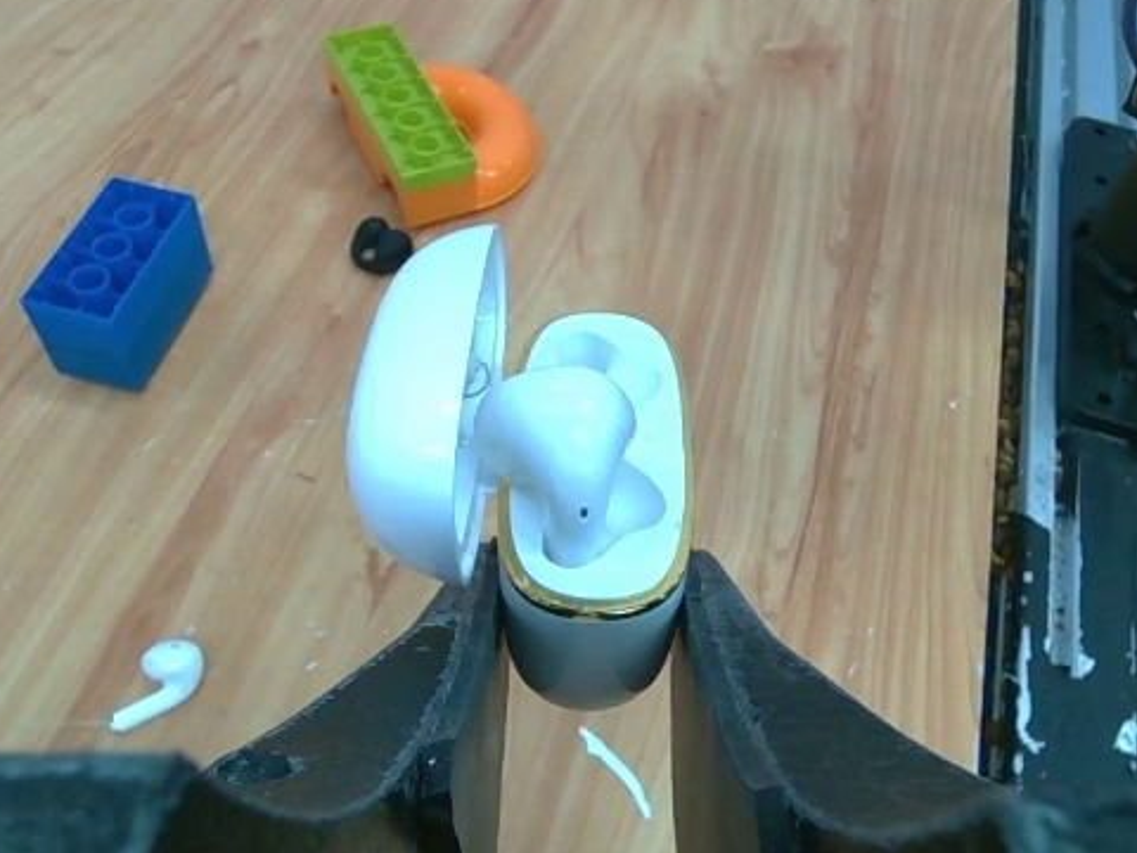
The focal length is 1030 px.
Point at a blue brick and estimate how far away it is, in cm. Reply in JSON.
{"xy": [117, 290], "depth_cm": 35.5}
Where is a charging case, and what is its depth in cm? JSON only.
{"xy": [591, 617], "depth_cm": 11.0}
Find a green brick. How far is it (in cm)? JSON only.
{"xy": [422, 143], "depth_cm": 41.8}
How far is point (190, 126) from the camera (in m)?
0.45
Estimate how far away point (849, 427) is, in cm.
39.6
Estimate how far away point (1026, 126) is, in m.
0.55
